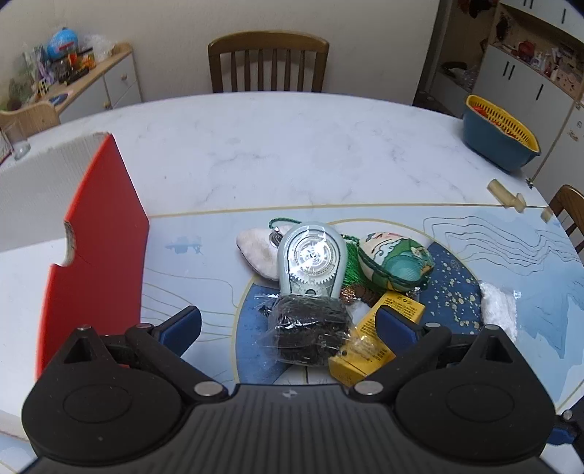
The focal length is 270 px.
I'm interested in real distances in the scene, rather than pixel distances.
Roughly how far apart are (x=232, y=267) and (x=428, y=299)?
17.7cm

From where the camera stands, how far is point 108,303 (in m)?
0.149

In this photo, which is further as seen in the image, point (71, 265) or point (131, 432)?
point (71, 265)

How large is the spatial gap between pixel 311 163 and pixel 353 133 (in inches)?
4.34

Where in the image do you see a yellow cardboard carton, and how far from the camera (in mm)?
(366, 353), 149 mm

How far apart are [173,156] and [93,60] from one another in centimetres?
78.3

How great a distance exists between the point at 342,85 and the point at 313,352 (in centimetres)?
120.9

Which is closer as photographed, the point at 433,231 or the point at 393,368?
the point at 393,368

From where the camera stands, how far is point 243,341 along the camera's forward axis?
7.55 inches

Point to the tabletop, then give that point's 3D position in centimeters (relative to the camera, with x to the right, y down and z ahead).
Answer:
(292, 146), at (0.5, -12.7, 34.4)

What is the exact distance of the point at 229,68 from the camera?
2.886 feet

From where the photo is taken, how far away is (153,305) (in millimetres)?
202

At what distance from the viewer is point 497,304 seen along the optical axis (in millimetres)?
198

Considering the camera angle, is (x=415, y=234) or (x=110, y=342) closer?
(x=110, y=342)

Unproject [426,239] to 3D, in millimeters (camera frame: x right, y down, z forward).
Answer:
(145, -4, 264)

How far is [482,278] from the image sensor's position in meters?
0.237

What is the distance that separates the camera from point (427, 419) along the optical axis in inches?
1.66

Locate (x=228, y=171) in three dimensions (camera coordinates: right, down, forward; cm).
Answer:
(-7.0, -8.3, 30.6)

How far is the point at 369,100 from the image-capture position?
0.466 metres
